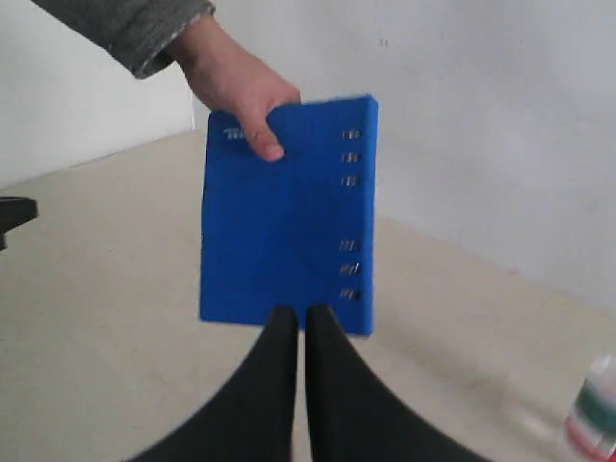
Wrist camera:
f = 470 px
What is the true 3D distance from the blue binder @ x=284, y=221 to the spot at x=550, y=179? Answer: 47.4 cm
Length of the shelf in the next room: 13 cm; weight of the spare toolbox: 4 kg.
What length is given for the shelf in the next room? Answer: 13 cm
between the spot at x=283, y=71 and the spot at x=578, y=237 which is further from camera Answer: the spot at x=283, y=71
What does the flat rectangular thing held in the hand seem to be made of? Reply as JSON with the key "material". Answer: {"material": "plastic"}
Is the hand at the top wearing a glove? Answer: No, it's bare.
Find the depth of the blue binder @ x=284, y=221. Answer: 33.6 cm
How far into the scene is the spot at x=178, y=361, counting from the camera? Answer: 59.4 cm
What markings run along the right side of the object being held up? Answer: There is a column of short, dark slot-like marks near its right edge.
